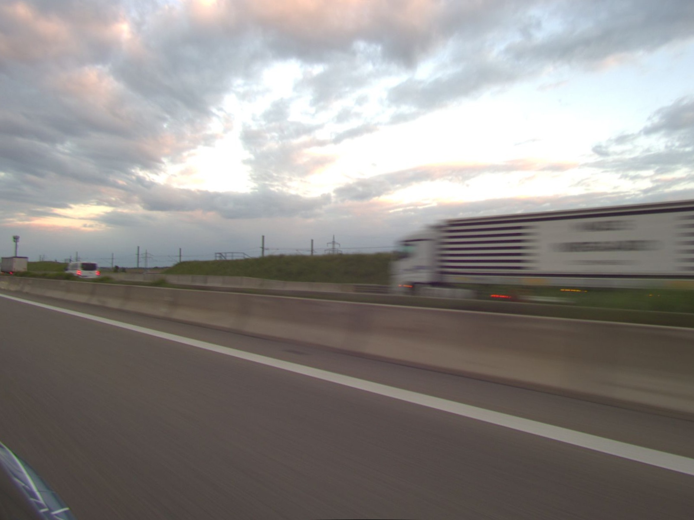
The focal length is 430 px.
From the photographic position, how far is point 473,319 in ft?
18.8

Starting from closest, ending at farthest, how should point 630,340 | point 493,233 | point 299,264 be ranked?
point 630,340, point 493,233, point 299,264

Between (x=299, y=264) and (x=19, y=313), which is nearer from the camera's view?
(x=19, y=313)

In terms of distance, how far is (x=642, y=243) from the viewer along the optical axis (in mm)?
14335

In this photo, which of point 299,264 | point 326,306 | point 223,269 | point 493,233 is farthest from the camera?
point 223,269

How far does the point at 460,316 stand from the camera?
19.0 feet

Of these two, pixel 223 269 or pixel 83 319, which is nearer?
pixel 83 319

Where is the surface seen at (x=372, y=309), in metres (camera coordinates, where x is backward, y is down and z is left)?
(-6.94, 0.77, -0.43)

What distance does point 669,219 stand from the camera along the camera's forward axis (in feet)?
45.4

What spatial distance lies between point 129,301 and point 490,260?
1377cm

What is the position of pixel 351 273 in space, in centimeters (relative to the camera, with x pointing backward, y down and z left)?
(-3881, 114, -49)

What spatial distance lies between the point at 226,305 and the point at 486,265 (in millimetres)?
14184

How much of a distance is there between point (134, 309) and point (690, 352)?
1377cm

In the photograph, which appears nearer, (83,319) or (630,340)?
(630,340)

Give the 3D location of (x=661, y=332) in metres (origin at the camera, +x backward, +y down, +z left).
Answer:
(-4.21, 0.71, -3.17)

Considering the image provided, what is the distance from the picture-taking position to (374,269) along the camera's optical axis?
3782 centimetres

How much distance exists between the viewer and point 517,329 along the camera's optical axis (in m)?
5.22

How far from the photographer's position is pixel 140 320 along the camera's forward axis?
12.3 m

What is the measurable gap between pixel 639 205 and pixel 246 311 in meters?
13.5

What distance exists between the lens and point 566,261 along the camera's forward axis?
16.0m

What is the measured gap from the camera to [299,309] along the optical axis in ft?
27.0

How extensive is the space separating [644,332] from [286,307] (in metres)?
5.94

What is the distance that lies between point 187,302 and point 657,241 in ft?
48.7
